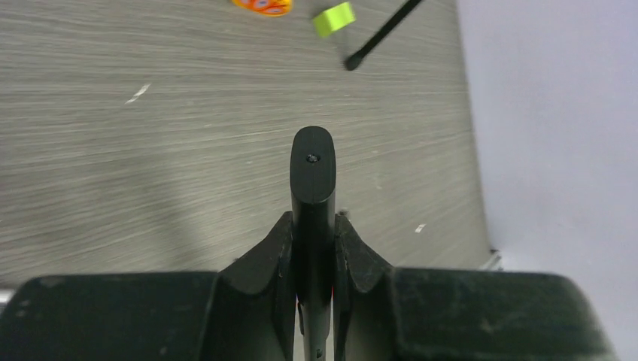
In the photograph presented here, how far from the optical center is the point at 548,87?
641 mm

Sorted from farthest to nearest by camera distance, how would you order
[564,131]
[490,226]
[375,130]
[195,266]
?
[490,226], [564,131], [375,130], [195,266]

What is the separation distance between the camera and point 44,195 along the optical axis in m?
0.219

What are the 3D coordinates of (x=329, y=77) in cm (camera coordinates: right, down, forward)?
(1.3, -13.4, 41.6)

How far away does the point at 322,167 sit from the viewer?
10.3 cm

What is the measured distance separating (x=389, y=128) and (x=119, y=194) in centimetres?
37.6

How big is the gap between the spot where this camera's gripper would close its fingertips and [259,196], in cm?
19.4

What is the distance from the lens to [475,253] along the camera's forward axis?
689 mm

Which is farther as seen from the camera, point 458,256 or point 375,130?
point 458,256

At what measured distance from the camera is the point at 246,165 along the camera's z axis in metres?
0.327

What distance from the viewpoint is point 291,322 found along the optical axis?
0.099 m

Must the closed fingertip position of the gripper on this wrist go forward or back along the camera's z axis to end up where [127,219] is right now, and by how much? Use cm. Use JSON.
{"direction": "forward", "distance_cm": 10.3}

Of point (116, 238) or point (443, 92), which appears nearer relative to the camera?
point (116, 238)

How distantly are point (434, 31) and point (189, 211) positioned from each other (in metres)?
0.574

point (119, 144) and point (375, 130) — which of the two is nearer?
point (119, 144)

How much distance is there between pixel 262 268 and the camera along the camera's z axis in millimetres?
84

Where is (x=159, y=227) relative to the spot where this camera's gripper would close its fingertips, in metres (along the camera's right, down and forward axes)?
(-0.129, 0.020, 0.118)

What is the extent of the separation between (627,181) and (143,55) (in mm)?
786

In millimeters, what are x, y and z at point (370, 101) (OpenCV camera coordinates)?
(75, -117, 472)

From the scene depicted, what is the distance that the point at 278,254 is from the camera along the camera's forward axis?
3.74 inches

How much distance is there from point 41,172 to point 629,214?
0.854 metres

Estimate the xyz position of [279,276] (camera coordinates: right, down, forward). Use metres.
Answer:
(-0.010, 0.023, 0.079)

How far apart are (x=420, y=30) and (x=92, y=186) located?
56.7 cm

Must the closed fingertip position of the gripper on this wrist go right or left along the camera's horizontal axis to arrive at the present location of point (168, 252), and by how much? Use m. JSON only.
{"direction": "left", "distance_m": 0.123}

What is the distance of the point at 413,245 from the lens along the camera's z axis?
52.7cm

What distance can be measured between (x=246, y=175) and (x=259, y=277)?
25.7 cm

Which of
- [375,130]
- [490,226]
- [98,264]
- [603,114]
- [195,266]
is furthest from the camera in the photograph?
[490,226]
